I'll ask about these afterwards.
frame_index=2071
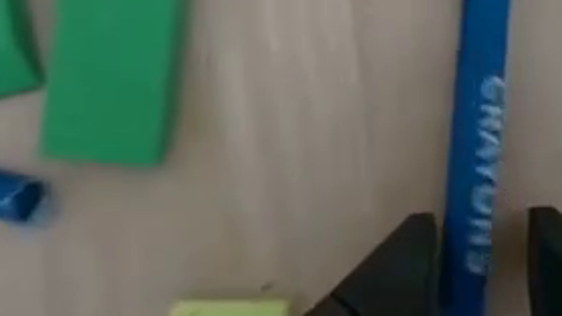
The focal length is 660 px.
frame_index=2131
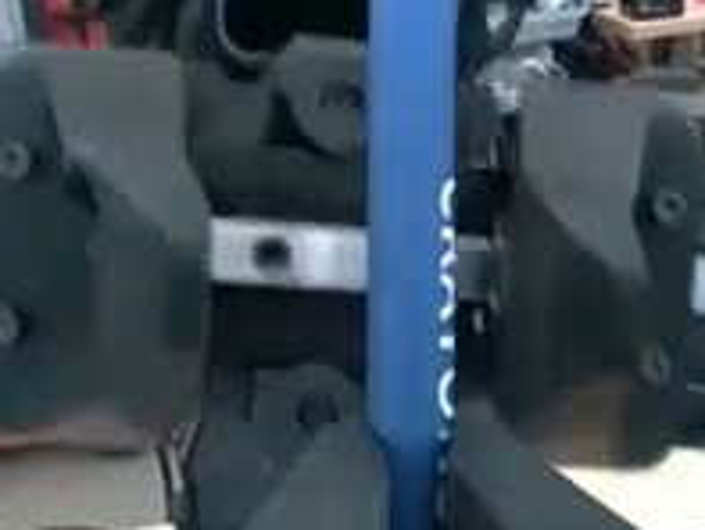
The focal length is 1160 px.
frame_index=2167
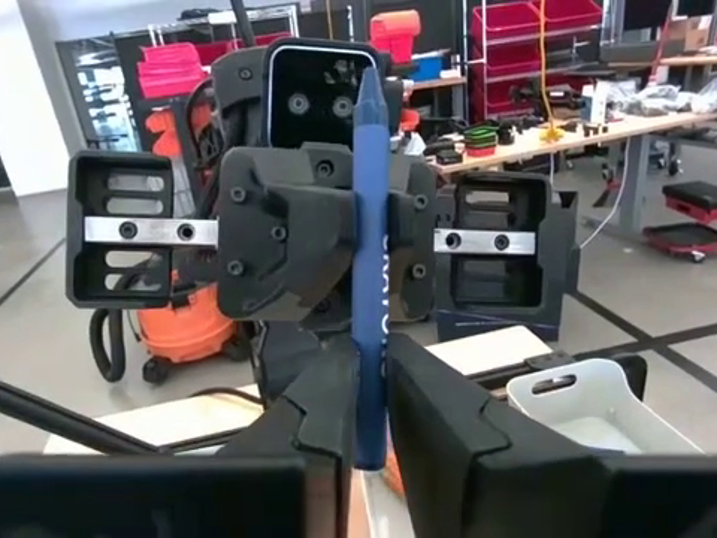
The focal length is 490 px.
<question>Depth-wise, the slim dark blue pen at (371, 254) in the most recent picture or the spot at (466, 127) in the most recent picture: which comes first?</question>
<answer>The slim dark blue pen at (371, 254) in the most recent picture is nearer.</answer>
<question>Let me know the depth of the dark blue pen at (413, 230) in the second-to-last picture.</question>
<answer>Estimated at 9.7 centimeters.</answer>
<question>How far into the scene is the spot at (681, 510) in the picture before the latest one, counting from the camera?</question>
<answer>Roughly 72.8 centimeters.</answer>
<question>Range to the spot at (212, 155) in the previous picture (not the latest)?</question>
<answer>Close to 19.5 centimeters.</answer>
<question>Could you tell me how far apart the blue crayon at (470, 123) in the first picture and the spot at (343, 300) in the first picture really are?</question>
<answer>It's about 4.1 centimeters.</answer>
